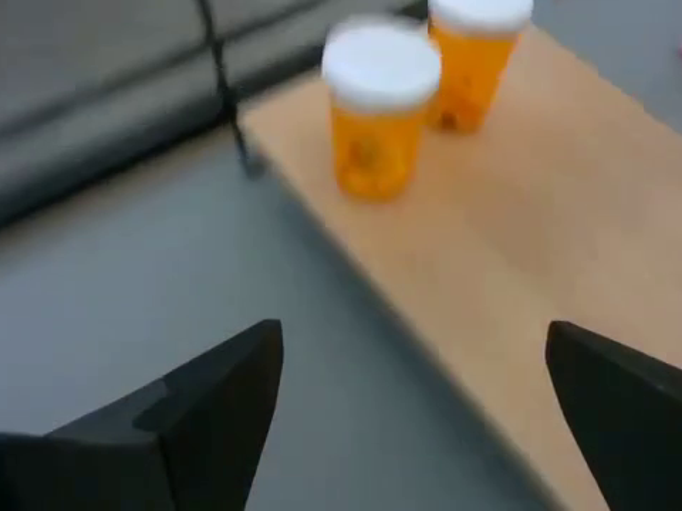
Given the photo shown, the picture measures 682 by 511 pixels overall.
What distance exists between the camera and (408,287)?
200 millimetres

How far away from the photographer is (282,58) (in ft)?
1.020

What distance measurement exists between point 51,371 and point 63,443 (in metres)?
0.219

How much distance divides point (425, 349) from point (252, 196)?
0.143m

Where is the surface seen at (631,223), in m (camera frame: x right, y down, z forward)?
(0.146, -0.016, 0.220)

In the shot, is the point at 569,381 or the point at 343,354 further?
the point at 343,354

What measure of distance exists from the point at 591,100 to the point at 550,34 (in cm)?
12.7

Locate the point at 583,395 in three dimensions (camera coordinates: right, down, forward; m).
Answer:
(0.048, 0.028, 0.087)

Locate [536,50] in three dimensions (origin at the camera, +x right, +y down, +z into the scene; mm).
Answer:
(121, -128, 277)

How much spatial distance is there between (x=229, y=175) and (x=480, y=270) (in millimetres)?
161

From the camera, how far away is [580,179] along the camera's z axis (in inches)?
9.16

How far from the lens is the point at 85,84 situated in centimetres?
32.1

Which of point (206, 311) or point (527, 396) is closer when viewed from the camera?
point (527, 396)

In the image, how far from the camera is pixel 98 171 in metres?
0.274

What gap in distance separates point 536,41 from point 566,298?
0.575 ft

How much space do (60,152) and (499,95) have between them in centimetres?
25.8

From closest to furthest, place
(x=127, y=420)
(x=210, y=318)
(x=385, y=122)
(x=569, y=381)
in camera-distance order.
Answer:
(x=127, y=420), (x=569, y=381), (x=385, y=122), (x=210, y=318)

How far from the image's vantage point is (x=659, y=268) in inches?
8.22

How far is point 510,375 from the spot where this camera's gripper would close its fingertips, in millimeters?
95

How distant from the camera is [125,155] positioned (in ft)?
0.904

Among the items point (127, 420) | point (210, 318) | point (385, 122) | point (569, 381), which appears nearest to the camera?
point (127, 420)

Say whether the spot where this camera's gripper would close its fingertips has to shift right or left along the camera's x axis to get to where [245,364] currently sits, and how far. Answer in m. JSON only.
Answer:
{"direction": "left", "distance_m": 0.036}

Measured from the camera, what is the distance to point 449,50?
0.203 metres

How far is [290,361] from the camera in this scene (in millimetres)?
229

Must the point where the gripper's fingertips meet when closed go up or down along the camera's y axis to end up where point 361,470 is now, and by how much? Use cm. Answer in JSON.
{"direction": "down", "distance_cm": 7.6}

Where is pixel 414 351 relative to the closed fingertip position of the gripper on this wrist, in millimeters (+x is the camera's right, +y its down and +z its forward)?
(19, 28, 121)
